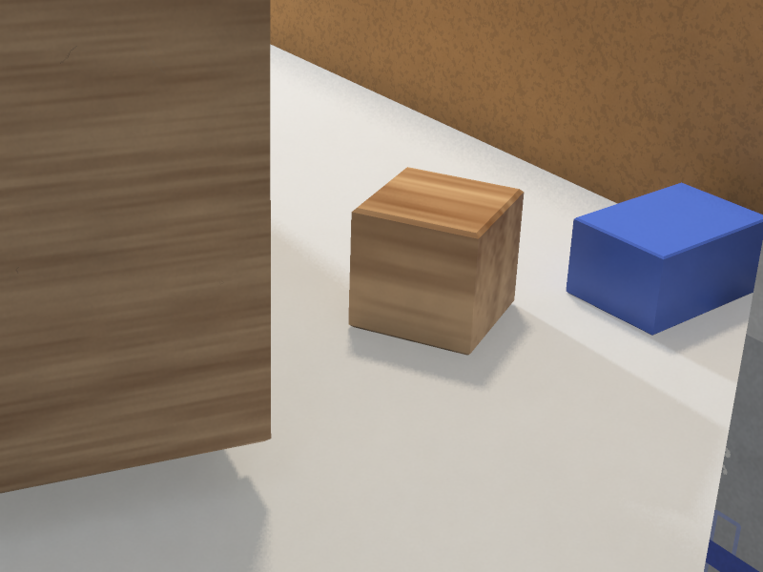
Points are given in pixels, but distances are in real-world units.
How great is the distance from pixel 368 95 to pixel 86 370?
26.0cm

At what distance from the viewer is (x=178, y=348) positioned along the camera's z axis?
23.5 centimetres

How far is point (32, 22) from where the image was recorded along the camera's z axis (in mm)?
201

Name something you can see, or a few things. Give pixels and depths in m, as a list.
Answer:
- block (434, 258): 0.299 m

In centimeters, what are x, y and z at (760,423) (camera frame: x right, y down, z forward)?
(5.5, 2.0, 19.5)

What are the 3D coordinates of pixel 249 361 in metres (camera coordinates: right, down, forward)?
(-0.024, 0.014, 0.242)

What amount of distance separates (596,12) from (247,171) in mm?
185

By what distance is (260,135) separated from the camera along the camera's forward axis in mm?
224

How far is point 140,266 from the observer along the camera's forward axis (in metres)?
0.225

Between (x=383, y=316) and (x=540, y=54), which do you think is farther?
(x=540, y=54)

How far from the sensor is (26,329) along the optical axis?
22.2cm

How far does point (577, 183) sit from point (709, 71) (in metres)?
0.063

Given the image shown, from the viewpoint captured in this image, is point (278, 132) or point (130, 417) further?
point (278, 132)

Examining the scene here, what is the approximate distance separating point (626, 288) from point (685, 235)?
19 mm

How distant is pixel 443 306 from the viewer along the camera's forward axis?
30.3cm

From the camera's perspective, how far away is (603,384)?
11.70 inches

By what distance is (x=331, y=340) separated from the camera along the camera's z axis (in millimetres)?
311

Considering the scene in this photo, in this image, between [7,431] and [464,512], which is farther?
[464,512]
